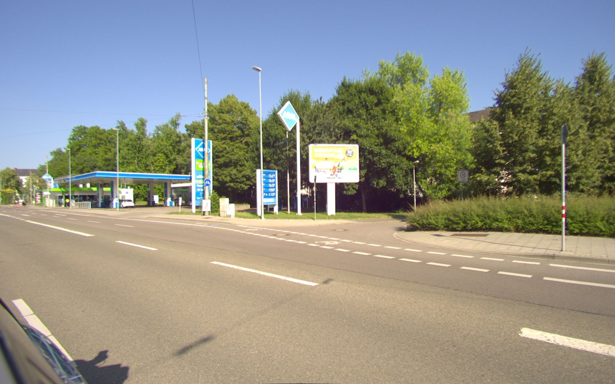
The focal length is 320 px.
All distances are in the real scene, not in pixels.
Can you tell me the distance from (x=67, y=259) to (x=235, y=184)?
128 feet

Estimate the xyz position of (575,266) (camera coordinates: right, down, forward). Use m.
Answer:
(5.98, 1.61, 7.01)

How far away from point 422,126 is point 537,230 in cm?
1654

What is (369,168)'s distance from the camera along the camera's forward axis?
29.5 meters

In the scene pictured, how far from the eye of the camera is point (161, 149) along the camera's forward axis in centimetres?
7902

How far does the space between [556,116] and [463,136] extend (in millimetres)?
14377

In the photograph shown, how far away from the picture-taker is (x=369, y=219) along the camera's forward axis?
79.3 ft

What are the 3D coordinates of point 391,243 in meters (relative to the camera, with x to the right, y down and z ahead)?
(3.26, 1.85, 11.73)

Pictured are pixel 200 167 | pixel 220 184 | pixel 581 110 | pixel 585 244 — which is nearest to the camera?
pixel 585 244

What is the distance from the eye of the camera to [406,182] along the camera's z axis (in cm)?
2744

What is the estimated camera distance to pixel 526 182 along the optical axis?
15148mm

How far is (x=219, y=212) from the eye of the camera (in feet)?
79.6

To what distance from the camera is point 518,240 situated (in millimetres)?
10468

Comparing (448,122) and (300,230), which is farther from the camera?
(448,122)

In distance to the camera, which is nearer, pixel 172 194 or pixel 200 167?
pixel 200 167

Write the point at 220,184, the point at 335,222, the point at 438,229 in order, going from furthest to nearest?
the point at 220,184
the point at 335,222
the point at 438,229

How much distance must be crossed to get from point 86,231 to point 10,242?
4.49 metres

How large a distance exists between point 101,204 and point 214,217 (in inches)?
1710

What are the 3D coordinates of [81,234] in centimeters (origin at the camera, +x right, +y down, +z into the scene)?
(-1017, 196, 1466)

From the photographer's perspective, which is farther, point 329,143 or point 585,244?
point 329,143

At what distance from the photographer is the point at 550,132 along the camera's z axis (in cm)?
1531

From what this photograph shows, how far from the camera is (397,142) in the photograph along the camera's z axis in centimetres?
2507

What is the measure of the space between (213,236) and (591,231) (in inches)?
541
